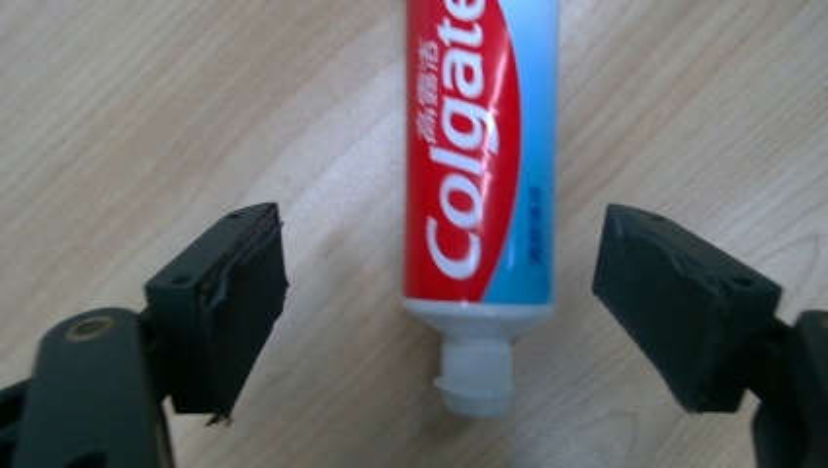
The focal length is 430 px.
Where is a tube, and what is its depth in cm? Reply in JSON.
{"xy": [479, 291], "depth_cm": 9.2}
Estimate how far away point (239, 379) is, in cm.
7.8
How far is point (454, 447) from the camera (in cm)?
12.8
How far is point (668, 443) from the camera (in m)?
0.126
